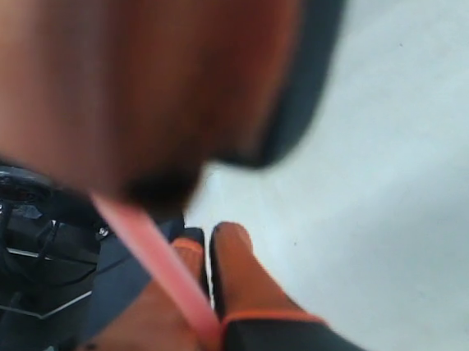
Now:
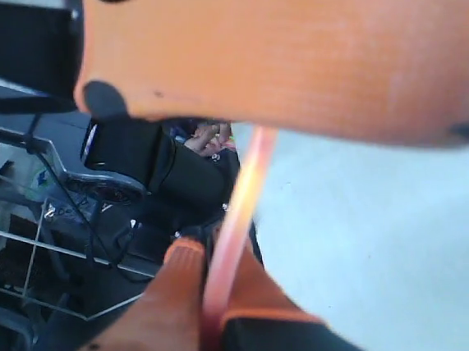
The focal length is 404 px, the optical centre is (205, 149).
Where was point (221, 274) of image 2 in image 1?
moved
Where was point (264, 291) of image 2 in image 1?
on the gripper
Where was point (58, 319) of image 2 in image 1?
[11, 319]
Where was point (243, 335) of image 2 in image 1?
on the gripper
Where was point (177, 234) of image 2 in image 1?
[101, 230]
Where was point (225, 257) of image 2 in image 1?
moved
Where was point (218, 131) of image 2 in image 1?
hidden
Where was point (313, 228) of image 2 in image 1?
[237, 213]
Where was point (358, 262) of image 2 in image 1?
[280, 245]
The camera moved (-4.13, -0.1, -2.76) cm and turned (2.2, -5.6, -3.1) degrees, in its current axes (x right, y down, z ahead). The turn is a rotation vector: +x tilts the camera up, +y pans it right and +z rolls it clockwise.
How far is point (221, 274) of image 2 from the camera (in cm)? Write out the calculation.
Match in image 1: it moved, so can't triangulate
Depth ≈ 8.1 cm
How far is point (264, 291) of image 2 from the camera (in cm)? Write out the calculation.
Match in image 1: it moves with the camera, so can't triangulate
Depth ≈ 8.2 cm
